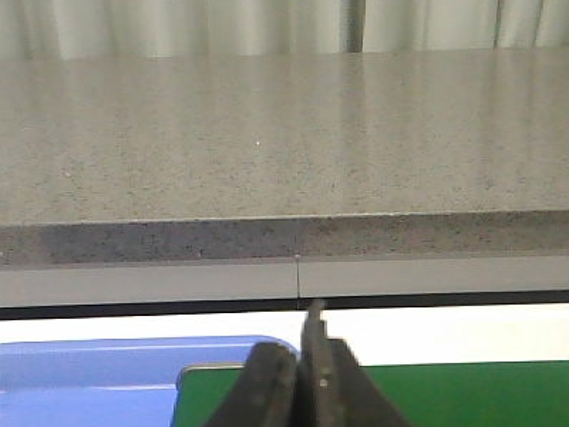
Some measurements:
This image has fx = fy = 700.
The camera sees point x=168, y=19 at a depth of 116.9 cm.
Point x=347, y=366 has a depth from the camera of 10.5 cm.
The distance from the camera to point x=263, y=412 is 9.1 cm.
